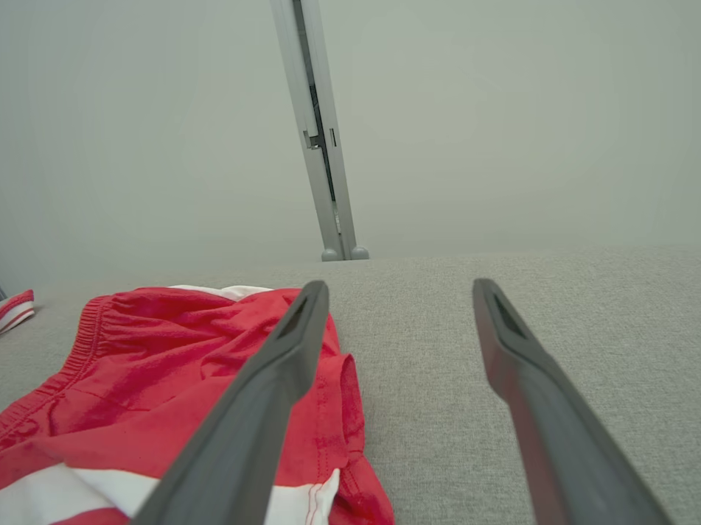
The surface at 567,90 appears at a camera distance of 60 centimeters.
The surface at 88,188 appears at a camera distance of 88 centimeters.
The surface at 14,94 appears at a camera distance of 81 centimeters.
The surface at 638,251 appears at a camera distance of 39 centimeters.
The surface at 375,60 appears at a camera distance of 65 centimeters.
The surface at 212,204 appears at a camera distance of 84 centimeters.
